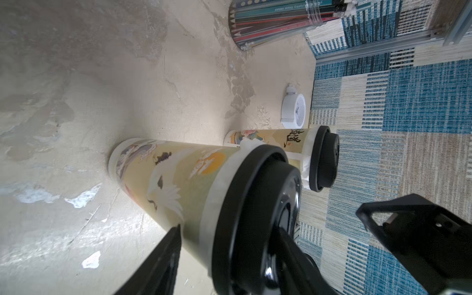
Give me the depth of the paper fringe at 306,165. A rough figure will do. 22 cm or so.
Give me the depth of the red-orange cup at 178,178. A rough figure will do. 10 cm or so.
Which way should the end effector shift to line up with the paper fringe at 306,165, left or right? For the paper fringe at 306,165, it's right.
For alignment with the red-orange cup at 178,178, what lateral step should the arm take? A rough figure will do. That's 3 cm to the left.
wrist view, fingers at the red-orange cup at 178,178, up or down? Looks like up.
